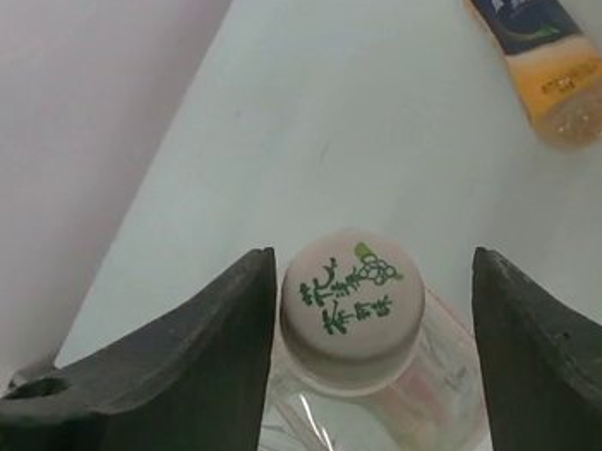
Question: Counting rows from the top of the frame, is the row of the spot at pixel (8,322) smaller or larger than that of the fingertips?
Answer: Larger.

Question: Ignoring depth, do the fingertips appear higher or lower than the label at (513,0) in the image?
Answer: Lower.

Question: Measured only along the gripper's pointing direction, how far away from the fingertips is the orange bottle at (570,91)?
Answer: 25cm.

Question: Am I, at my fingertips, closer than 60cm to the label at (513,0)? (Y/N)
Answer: Y.

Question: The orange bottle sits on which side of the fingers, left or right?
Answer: Right.

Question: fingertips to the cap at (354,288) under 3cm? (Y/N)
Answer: Y.

